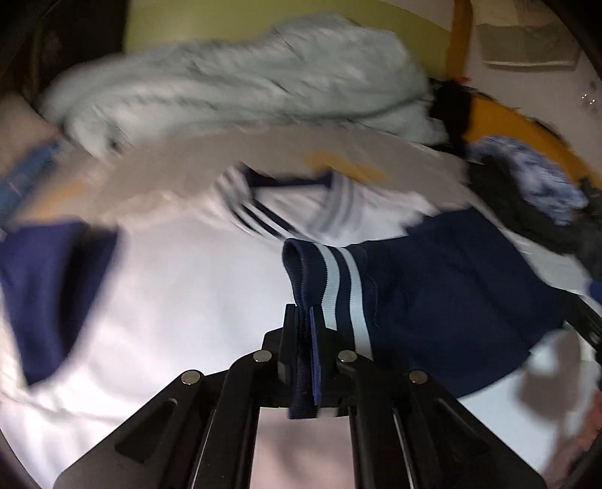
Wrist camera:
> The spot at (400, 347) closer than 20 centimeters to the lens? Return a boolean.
true
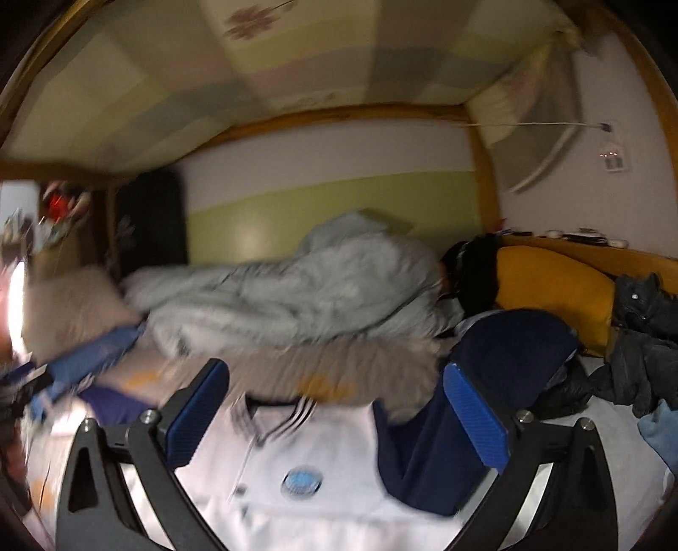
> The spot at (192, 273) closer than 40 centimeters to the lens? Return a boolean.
false
